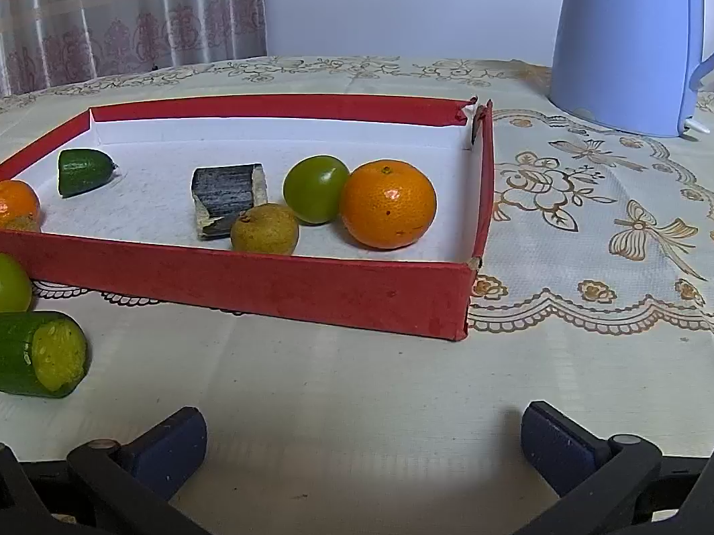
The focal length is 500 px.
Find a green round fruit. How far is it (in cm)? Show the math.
Location: (316, 189)
Opposite edges: (303, 224), (323, 155)
Size in pixels = sqrt((323 - 303)^2 + (224 - 155)^2) = 72 px
True size ≈ 3.5 cm
Distance = focal length * true size / size in pixels = 500 * 3.5 / 72 = 24.3 cm
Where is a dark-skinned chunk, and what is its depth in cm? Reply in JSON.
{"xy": [229, 192], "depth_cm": 22.6}
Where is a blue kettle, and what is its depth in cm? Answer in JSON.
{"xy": [638, 21], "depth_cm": 34.4}
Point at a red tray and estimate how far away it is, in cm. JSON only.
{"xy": [262, 283], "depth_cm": 18.5}
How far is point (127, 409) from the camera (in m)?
0.160
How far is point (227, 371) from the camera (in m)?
0.176
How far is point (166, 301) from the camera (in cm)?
20.7
